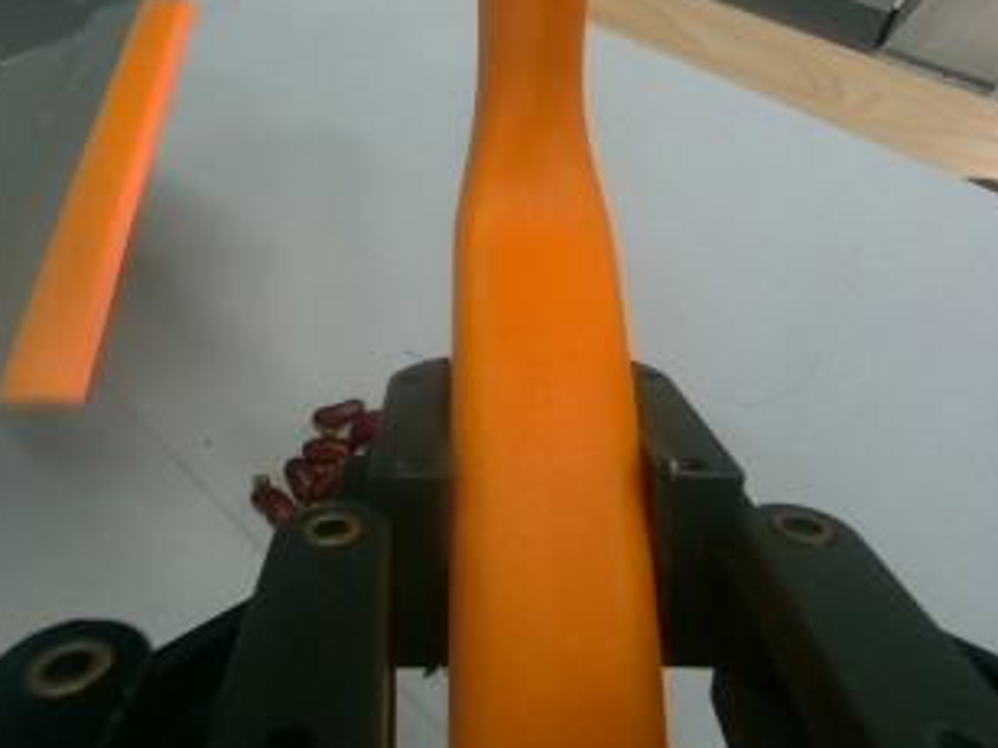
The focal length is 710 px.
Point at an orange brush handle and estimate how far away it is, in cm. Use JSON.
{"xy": [554, 661], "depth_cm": 7.2}
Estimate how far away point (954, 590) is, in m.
0.199
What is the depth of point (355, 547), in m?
0.068
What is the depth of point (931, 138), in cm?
34.5
